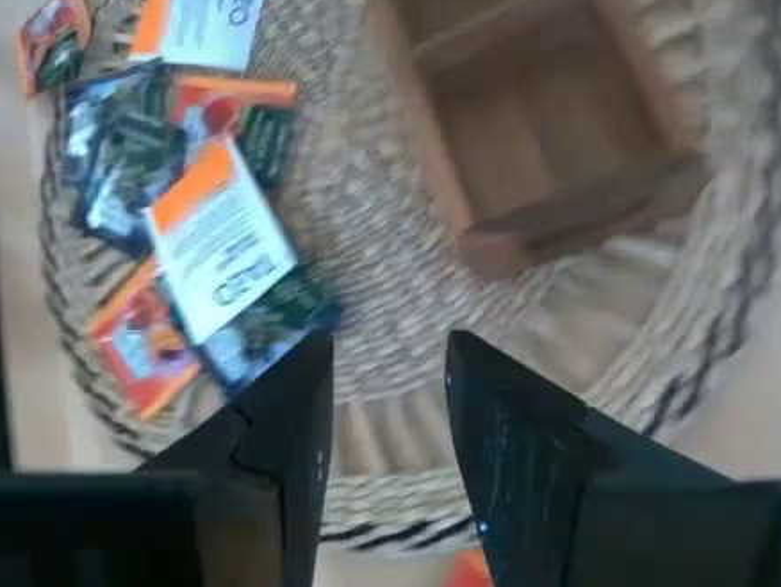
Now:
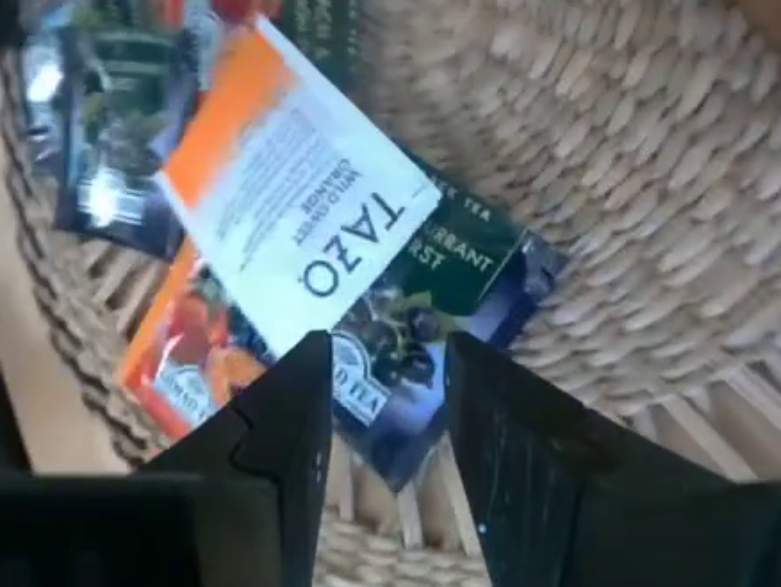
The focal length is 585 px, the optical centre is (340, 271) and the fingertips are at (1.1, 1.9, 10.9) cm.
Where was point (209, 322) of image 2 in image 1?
[156, 306]
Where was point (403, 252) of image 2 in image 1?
[271, 289]
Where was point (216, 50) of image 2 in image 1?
[198, 145]
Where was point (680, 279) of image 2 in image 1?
[405, 334]
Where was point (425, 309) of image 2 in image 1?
[276, 323]
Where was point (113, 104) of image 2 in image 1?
[127, 156]
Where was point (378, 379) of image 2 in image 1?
[244, 357]
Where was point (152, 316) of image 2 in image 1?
[120, 296]
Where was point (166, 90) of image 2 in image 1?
[163, 159]
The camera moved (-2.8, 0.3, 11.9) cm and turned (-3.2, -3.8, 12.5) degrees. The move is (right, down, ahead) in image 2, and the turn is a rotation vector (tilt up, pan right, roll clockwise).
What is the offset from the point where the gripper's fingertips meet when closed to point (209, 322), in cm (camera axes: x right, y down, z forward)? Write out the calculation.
Same point in image 1: (156, 306)
Lens distortion: small, but the parallax is too slight for a reliable depth
Depth ≈ 18.4 cm
Right of the camera = (x − centre x) × depth / focal length = (209 − 340) × 18.4 / 585 = -4.1 cm
Down from the camera = (y − centre y) × depth / focal length = (322 − 271) × 18.4 / 585 = 1.6 cm
From the fingertips = (right, down, depth) − fingertips = (-4.1, 1.6, 18.4) − (1.1, 1.9, 10.9) = (-5.2, -0.3, 7.5) cm
Between the fingers? no
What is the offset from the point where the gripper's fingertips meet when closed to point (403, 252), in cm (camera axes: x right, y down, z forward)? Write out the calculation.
Same point in image 1: (271, 289)
Lens distortion: small
Corrected for the turn = (271, 289) rotated by (3.2, 3.8, -12.5) degrees = (312, 267)
Parallax in x = 312 − 403 = -91 px
Pixels from centre = 312 − 340 = -28 px
Depth = (focal length × move right − pixels from centre × move ahead) / parallax = (585 × (-2.8) − (-28) × 11.9) / (-91) = (-1638 − (-333.2)) / (-91) = -1304.8 / (-91) = 14.3 cm
Right of the camera = (x − centre x) × depth / focal length = (403 − 340) × 14.3 / 585 = 1.5 cm
Down from the camera = (y − centre y) × depth / focal length = (252 − 271) × 14.3 / 585 = -0.5 cm
From the fingertips = (right, down, depth) − fingertips = (1.5, -0.5, 14.3) − (1.1, 1.9, 10.9) = (0.4, -2.4, 3.4) cm
Between the fingers? no
